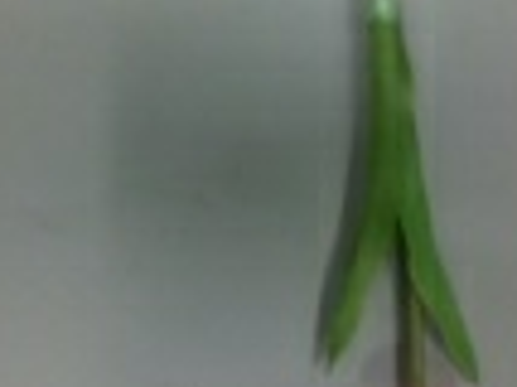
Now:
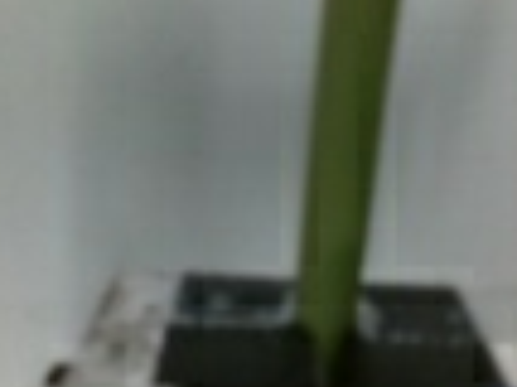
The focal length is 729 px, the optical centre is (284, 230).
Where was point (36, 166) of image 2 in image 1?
[39, 72]
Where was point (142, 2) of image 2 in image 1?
out of view
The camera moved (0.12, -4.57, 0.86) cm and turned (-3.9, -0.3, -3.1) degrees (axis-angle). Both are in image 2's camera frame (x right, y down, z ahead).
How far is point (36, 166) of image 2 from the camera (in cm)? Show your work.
Same point in image 1: (39, 72)
Lens distortion: small
Corrected for the turn = (39, 72) rotated by (3.9, 0.3, 3.1) degrees = (49, 6)
Shift in y = 6 - 166 = -160 px
Pixels from centre = 6 - 230 = -224 px
Depth = (focal length * move down - pixels from centre * move ahead) / shift = (729 * (-4.57) - (-224) * 0.86) / (-160) = (-3331.53 - (-192.64)) / (-160) = -3138.89 / (-160) = 19.6 cm
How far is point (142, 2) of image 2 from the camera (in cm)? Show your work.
Same point in image 1: out of view, so can't triangulate
Depth: about 18.3 cm
